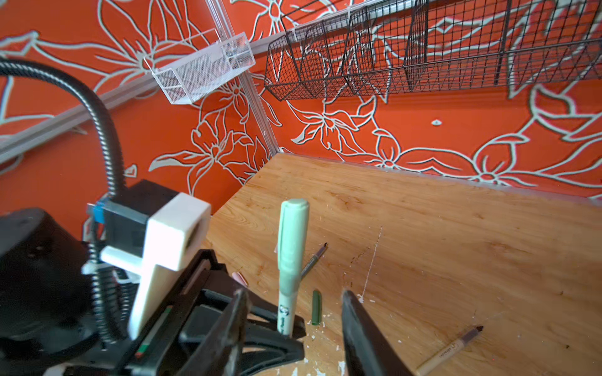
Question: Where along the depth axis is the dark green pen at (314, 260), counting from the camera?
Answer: ~19.3 inches.

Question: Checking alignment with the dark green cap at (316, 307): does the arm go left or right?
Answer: Right.

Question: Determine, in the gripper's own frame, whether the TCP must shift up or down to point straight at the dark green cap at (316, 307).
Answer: Down.

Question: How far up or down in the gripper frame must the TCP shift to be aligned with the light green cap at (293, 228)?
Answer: 0.8 inches up.

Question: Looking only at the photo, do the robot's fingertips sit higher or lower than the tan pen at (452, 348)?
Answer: Higher.

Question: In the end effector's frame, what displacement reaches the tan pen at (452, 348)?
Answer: 9.3 inches right, then 10.2 inches down, then 4.3 inches forward.

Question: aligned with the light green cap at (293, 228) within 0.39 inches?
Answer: No.

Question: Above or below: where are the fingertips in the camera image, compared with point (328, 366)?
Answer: Above.

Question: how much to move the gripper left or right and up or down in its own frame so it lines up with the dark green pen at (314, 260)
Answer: 2.0 inches right, then 11.3 inches down.

